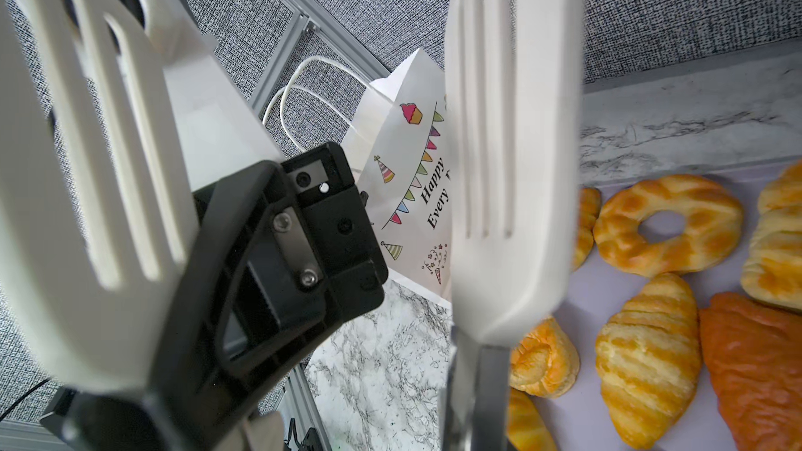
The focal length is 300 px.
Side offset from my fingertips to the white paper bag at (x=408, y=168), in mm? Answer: Right: 56 millimetres.
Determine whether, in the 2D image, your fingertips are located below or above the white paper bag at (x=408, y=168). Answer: Below.
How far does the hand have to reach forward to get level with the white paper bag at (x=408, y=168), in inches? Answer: 10.2 inches.
